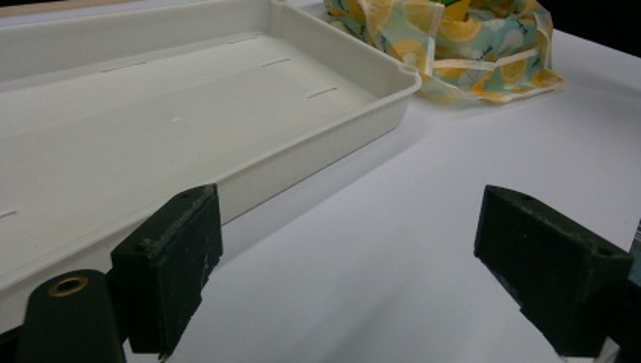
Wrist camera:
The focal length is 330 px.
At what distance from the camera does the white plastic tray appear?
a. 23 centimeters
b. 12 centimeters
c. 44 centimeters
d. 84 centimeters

a

